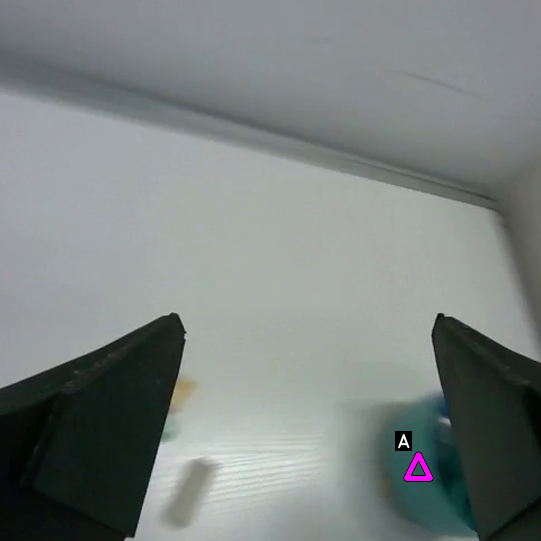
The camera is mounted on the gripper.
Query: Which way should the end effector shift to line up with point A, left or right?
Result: I'm going with right.
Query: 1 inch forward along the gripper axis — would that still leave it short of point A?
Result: yes
